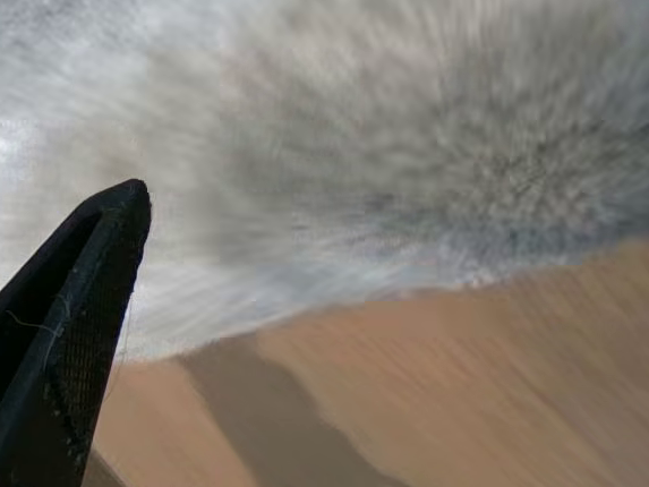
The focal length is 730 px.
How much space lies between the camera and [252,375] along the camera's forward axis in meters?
0.416

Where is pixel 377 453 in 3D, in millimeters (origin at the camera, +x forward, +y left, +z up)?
(378, -28, -110)

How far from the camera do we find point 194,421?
508mm

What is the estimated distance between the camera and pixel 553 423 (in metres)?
0.280

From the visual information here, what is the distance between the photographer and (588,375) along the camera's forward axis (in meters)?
0.254

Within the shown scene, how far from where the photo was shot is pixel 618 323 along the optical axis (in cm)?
23.3

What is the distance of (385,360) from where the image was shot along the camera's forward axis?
325 millimetres

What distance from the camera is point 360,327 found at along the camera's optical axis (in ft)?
1.051

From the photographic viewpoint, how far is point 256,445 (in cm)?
46.6

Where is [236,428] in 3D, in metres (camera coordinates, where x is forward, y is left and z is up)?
(0.470, 0.056, -0.119)

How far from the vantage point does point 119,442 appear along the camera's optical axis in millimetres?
622
